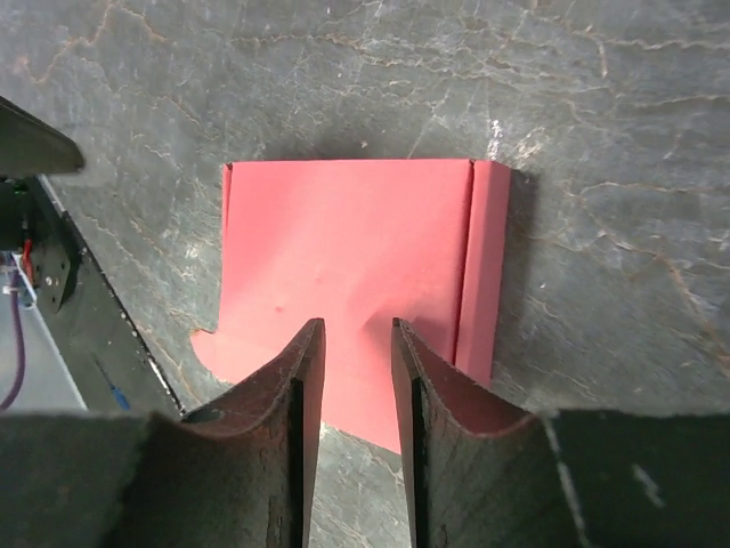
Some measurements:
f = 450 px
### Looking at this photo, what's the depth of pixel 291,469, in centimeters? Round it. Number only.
8

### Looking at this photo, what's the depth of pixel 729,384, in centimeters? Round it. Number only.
13

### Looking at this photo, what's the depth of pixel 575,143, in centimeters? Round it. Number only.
14

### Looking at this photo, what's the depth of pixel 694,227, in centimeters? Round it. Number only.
13

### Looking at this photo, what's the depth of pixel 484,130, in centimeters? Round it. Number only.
16

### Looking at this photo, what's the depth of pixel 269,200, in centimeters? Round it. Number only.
19

